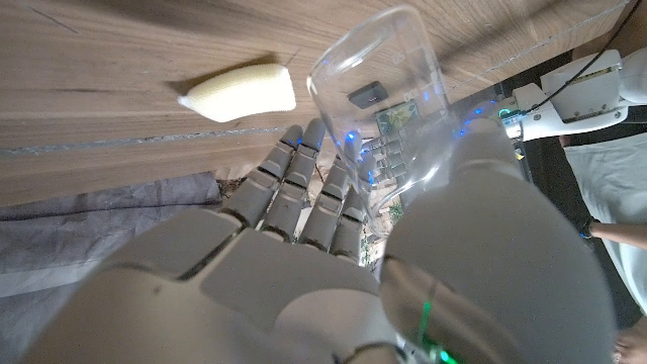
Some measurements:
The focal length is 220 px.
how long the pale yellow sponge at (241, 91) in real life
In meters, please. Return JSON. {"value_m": 0.104}
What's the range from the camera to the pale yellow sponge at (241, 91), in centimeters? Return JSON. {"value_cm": 21.7}
